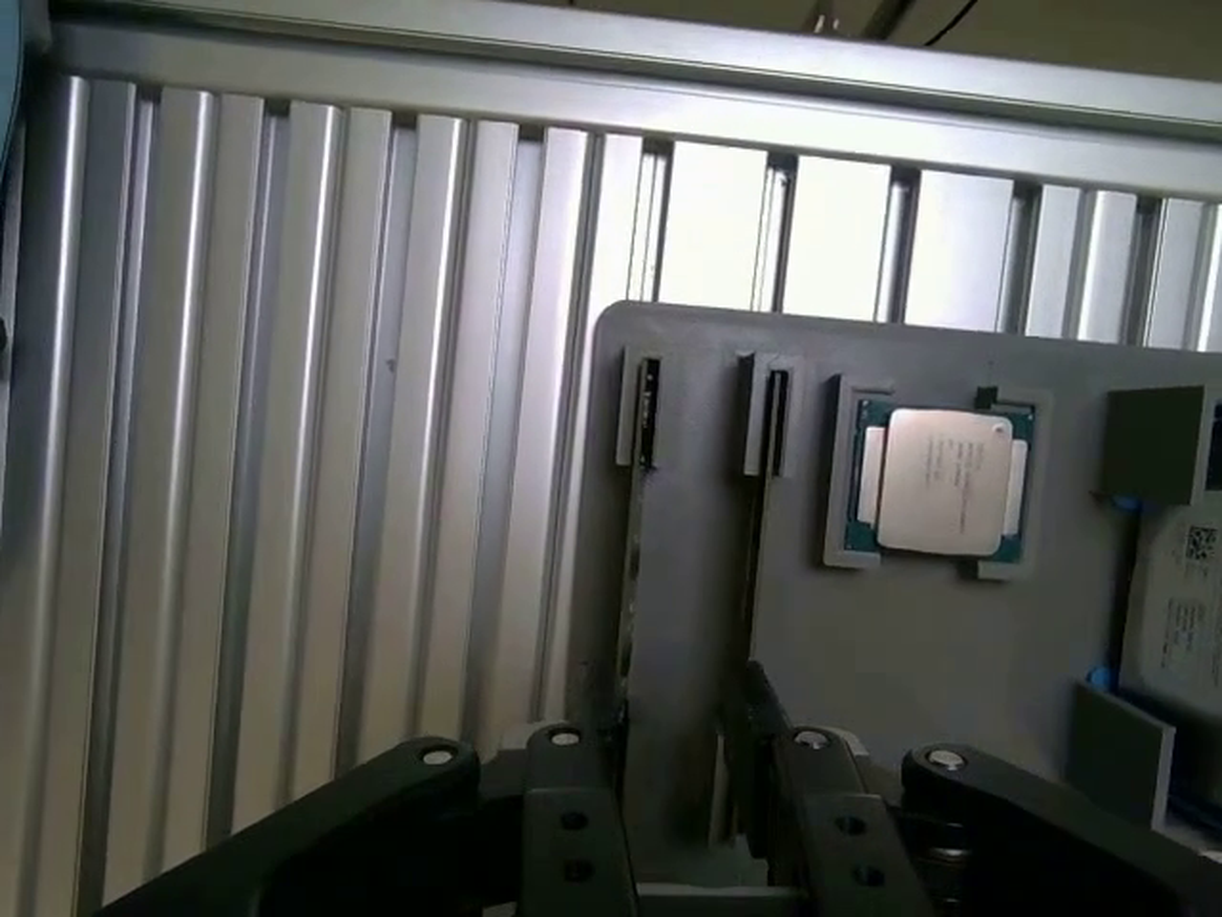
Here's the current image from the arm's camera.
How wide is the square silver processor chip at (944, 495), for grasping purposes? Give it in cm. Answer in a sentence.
From the image, the width of the square silver processor chip at (944, 495) is estimated at 3.8 cm.

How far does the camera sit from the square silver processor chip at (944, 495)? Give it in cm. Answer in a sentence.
The camera sees the square silver processor chip at (944, 495) at a depth of 22.0 cm.

